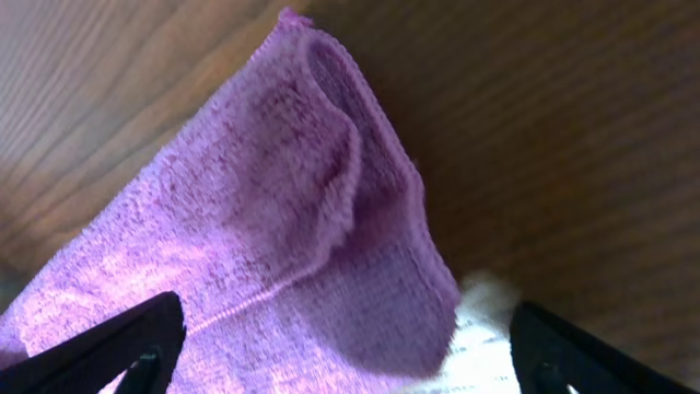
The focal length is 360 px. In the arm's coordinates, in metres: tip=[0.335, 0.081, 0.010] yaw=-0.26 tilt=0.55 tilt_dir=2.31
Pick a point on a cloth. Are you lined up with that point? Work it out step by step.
Cloth: at (266, 222)
Going straight down, the gripper lands at: (355, 317)
Gap right in the image: about -0.030 m
Gap up in the image: about 0.024 m
Image right, in the arm's axes = (cos(yaw), sin(yaw)) = (cos(-0.26), sin(-0.26)) = (0.966, -0.257)
Image up, in the arm's axes = (-sin(yaw), cos(yaw)) = (0.257, 0.966)
Move = gap right * image right + gap up * image up = -0.030 * (0.966, -0.257) + 0.024 * (0.257, 0.966) = (-0.023, 0.031) m
New position = tip + move = (0.335, 0.081) + (-0.023, 0.031) = (0.312, 0.112) m
Length of the move = sqrt((-0.023)^2 + 0.031^2) = 0.039 m
Lined up (within 0.02 m)? 0.039 >= 0.02, so no
